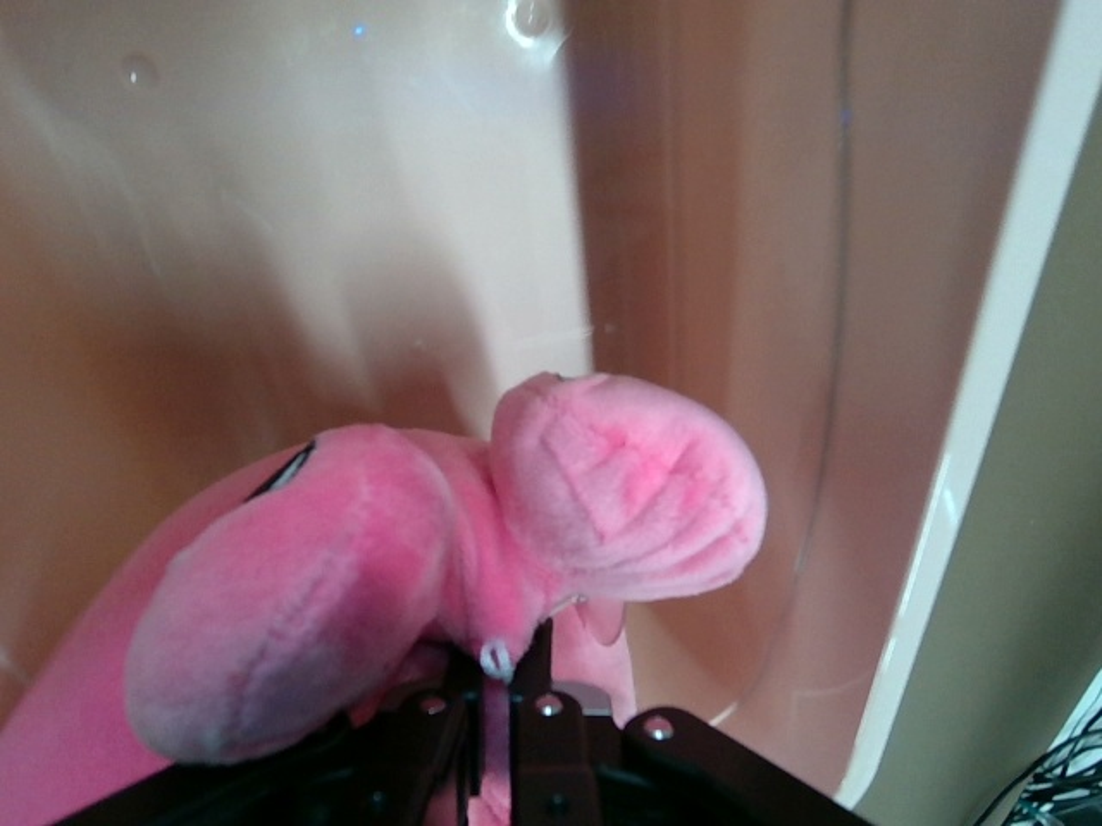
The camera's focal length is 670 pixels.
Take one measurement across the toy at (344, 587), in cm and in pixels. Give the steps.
True size ≈ 14.7 cm
Edges: (67, 638), (763, 512)
Size in pixels = √((763 − 67)² + (638 − 512)²) = 707 px
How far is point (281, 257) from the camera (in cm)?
22.4
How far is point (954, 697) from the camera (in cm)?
55.9
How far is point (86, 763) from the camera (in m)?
0.12
